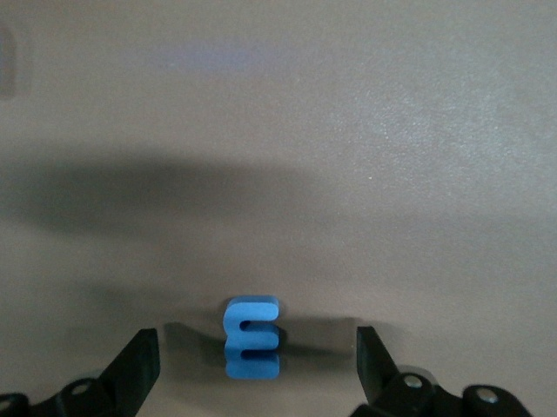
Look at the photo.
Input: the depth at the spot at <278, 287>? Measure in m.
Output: Depth: 0.15 m.
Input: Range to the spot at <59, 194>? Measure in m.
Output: Somewhere near 0.15 m.
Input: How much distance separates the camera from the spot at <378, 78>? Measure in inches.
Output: It's roughly 5 in from the lens.
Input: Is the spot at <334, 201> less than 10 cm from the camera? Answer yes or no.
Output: No.
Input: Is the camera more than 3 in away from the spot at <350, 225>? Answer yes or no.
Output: Yes.
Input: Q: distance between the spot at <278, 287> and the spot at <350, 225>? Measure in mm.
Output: Straight line: 42 mm.
